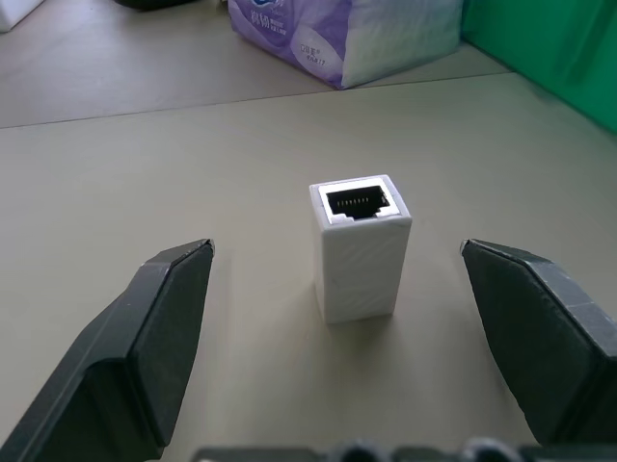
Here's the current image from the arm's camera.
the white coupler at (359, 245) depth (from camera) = 8.7 cm
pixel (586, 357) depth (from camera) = 5.9 cm
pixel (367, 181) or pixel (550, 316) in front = pixel (550, 316)
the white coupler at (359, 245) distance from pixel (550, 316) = 3.9 cm
